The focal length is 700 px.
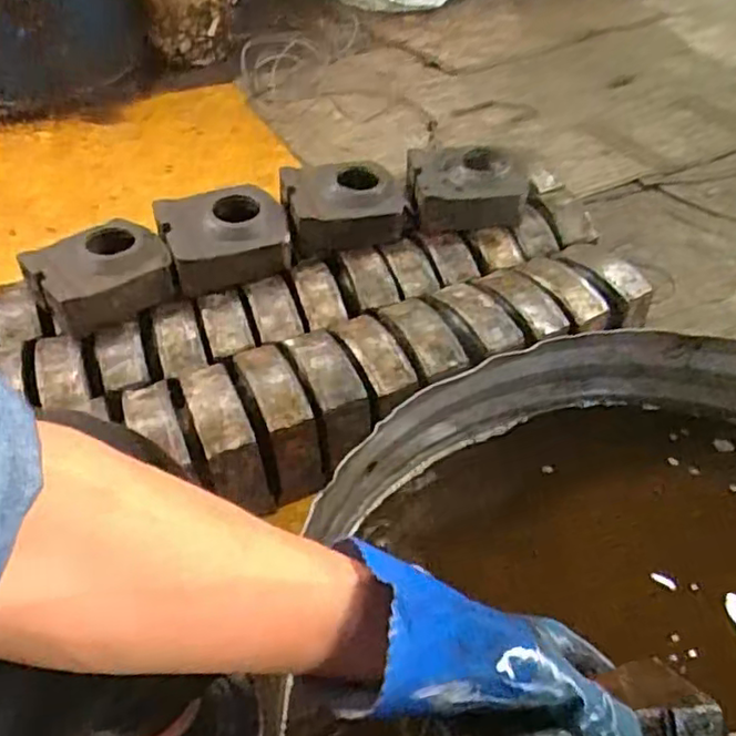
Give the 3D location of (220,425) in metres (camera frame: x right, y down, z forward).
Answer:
(-0.187, 0.072, 0.884)

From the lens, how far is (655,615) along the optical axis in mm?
523

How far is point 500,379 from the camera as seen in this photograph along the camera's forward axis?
0.612m

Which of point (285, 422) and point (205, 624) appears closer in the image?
point (205, 624)

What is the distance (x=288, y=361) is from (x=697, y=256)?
0.931m

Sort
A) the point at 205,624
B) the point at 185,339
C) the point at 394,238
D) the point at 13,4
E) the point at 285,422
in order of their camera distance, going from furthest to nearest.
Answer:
1. the point at 13,4
2. the point at 394,238
3. the point at 185,339
4. the point at 285,422
5. the point at 205,624

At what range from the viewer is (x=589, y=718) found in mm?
399

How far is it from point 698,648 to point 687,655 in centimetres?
1.1

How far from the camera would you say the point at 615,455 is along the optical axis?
633 mm

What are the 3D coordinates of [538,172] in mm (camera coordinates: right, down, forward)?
(319, -367, 1311)

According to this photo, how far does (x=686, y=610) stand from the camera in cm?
52.3

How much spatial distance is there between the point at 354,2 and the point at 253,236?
1.927 meters

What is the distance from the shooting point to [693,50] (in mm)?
2246

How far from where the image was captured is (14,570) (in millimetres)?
271

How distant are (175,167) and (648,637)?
1.619m

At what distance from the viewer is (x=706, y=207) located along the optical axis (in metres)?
1.563

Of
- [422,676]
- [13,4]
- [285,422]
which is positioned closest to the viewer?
[422,676]

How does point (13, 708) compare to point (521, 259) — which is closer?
point (13, 708)

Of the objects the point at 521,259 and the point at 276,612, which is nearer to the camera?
the point at 276,612

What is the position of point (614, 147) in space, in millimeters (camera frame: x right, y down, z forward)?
(621, -554, 1760)

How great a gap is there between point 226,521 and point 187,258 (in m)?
0.776

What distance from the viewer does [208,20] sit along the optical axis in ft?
7.078

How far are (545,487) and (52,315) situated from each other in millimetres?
765
